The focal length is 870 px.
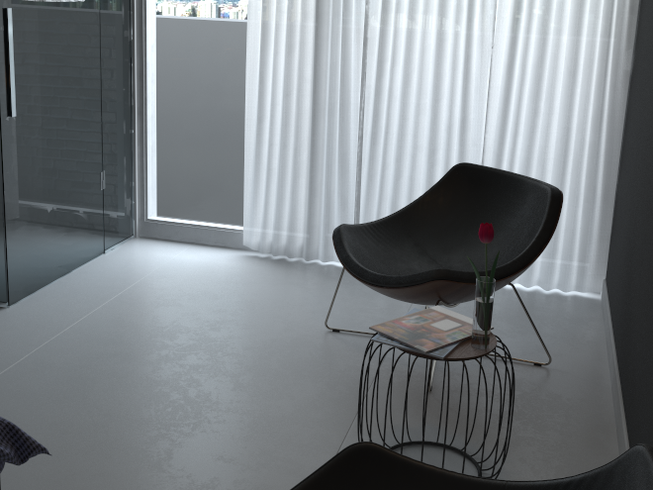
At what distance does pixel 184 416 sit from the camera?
293 cm

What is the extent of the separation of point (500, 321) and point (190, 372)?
1.43m

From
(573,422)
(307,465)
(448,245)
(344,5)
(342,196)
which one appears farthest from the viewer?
(342,196)

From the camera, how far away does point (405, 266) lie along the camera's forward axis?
3.61 metres

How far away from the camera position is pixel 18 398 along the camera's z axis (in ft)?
9.84

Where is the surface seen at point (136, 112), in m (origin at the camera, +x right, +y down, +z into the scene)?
(-1.03, -0.72, 4.69)

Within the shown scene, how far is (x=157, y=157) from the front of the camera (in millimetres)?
4804

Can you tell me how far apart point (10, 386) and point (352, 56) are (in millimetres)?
2236

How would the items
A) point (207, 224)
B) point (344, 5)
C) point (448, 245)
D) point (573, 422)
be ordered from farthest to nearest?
point (207, 224), point (344, 5), point (448, 245), point (573, 422)

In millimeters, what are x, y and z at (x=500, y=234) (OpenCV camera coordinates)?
(712, -46, 3598)

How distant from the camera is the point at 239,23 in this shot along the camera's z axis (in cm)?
448

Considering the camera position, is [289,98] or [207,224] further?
[207,224]

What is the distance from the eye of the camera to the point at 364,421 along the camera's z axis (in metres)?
2.96

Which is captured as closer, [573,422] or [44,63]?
[573,422]

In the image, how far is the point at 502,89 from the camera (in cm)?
413

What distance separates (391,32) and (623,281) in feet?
5.46

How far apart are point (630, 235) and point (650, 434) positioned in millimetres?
1161

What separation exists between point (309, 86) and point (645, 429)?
257cm

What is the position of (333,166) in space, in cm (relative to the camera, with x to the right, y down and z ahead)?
(4, -40, 445)

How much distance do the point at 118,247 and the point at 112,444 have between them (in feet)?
6.87

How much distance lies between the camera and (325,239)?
452cm

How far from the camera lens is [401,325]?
2587 mm
